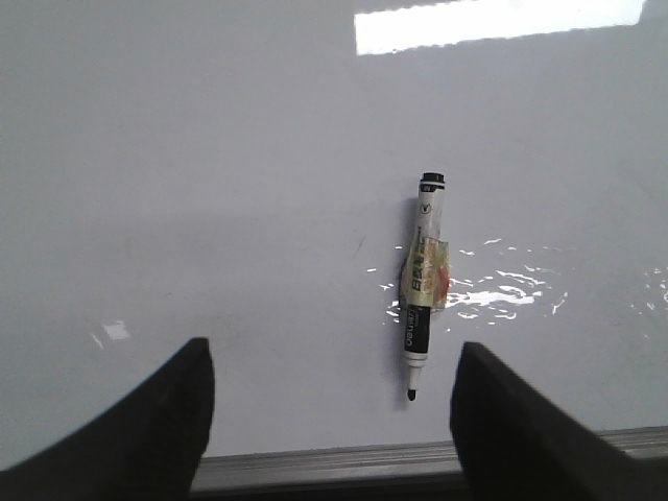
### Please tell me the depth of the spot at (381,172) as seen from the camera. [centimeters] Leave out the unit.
33.5

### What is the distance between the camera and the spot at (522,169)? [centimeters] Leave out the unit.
33.5

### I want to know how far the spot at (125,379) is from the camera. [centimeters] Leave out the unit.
32.7

